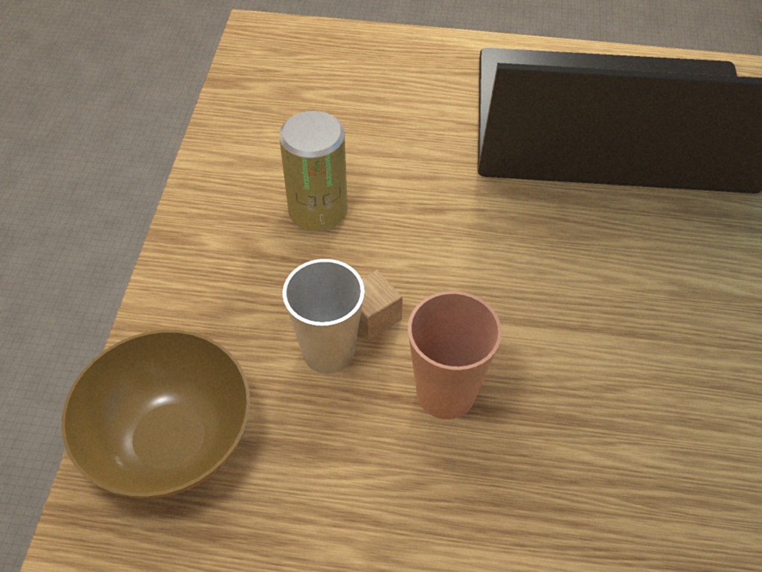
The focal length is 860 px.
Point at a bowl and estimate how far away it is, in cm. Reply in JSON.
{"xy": [155, 413], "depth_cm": 80.9}
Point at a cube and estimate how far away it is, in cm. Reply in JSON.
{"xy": [379, 305], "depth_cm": 83.6}
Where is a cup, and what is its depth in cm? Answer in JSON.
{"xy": [452, 342], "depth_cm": 81.0}
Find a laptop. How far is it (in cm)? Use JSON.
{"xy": [619, 121], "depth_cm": 86.5}
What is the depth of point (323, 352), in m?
0.799
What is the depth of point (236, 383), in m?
0.786
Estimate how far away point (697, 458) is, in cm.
79.0
